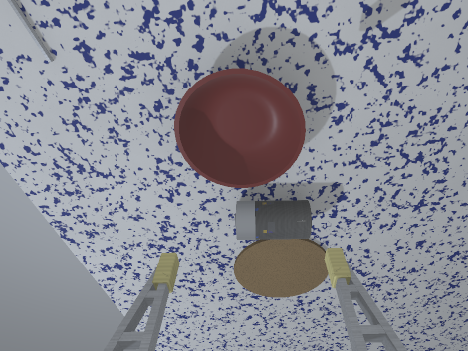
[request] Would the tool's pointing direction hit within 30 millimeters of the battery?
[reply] No
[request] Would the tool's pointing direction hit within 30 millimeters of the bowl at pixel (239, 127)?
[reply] Yes
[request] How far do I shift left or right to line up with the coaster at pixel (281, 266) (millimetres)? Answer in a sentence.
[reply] Taken left-right from the claw, the coaster is located 31 millimeters to the right.
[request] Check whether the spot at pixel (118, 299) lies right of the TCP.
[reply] No
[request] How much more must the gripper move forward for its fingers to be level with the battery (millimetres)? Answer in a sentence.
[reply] The battery lies ahead of the gripper tips, along the gripper axis, by 84 millimeters.
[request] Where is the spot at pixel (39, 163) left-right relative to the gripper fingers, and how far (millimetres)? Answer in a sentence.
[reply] Lining my fingers up with the spot at pixel (39, 163) takes a sideways move of 168 millimeters to the left.
